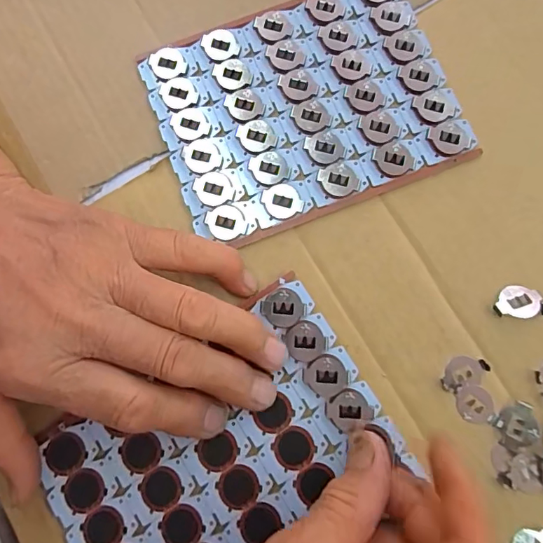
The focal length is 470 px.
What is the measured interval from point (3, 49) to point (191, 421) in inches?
8.54

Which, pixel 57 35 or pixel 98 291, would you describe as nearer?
pixel 98 291

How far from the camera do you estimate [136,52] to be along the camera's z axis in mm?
234

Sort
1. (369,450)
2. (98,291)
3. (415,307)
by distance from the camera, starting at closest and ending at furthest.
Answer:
1. (98,291)
2. (369,450)
3. (415,307)

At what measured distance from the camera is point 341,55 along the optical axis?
0.23m

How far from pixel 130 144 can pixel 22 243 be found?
0.08 metres

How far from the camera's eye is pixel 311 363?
0.23 metres

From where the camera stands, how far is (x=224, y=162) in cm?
23.5

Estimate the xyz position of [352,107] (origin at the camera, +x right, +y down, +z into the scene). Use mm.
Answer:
(42, -86, 236)

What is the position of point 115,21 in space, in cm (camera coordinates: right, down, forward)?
(-8.7, -13.8, 23.5)

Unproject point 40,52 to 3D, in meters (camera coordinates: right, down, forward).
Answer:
(-0.128, -0.120, 0.235)

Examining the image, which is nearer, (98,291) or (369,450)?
(98,291)

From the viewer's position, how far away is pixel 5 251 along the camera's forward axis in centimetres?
18.6

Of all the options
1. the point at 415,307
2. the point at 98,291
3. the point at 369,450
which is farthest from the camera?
the point at 415,307

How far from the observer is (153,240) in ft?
0.67

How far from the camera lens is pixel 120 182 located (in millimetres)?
239

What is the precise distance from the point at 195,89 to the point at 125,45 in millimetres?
48

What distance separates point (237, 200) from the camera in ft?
0.77

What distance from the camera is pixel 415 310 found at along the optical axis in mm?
240

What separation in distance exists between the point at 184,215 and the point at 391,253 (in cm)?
10.4

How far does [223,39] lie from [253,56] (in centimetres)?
1.9
